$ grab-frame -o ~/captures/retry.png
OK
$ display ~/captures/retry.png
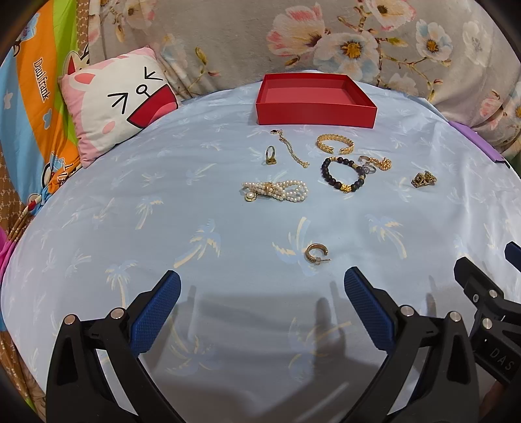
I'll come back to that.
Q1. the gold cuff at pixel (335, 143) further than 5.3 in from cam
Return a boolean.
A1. true

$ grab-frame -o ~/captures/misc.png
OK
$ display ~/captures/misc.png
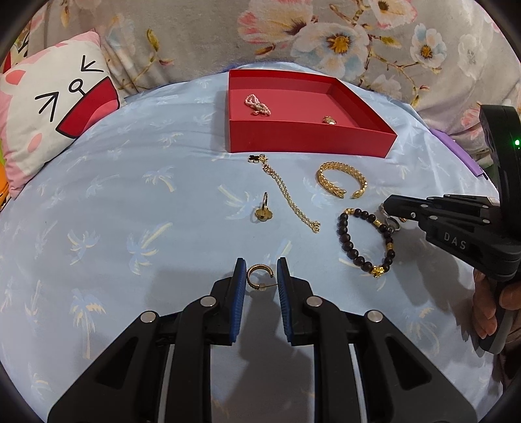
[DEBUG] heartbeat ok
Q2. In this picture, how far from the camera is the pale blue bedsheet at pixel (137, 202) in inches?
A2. 6.8 in

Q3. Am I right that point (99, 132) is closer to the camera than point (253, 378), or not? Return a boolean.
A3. false

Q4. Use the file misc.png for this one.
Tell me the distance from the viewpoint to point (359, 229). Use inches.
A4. 6.6 in

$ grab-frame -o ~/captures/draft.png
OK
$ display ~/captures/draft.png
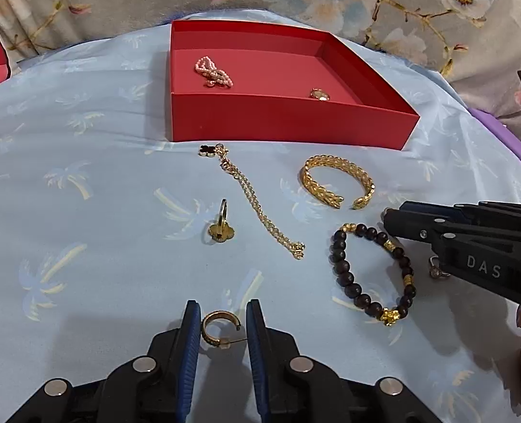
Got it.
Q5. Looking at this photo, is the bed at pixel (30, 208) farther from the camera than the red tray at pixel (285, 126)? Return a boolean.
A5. false

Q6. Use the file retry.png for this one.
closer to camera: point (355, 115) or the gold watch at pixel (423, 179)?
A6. the gold watch at pixel (423, 179)

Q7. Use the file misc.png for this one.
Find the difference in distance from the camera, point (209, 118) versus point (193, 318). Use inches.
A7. 9.7 in

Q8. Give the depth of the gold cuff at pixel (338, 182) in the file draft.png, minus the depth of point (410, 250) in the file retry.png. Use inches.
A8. 3.5 in

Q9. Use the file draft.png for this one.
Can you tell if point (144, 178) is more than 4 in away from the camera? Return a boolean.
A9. true

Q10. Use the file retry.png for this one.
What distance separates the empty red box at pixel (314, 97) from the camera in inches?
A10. 17.5 in

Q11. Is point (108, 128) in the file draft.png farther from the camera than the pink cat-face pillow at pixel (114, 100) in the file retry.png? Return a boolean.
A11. false

